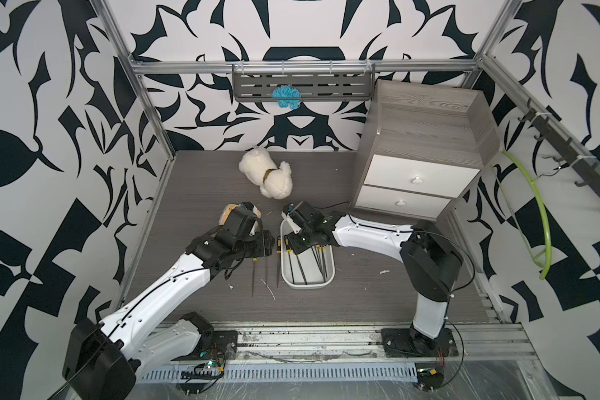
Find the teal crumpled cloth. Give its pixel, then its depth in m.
(288, 91), 0.920 m
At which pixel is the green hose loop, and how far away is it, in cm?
(549, 239), 65.0 cm
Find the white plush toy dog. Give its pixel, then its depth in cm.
(275, 182), 101.7 cm
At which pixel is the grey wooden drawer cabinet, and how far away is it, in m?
(420, 145), 0.811 m
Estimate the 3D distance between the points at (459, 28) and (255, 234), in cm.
91.1
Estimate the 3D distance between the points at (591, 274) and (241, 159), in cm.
101.6
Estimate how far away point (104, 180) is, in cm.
83.4
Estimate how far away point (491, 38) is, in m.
0.863
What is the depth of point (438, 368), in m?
0.723
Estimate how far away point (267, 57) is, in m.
0.926
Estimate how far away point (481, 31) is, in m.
0.878
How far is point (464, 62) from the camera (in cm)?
94.2
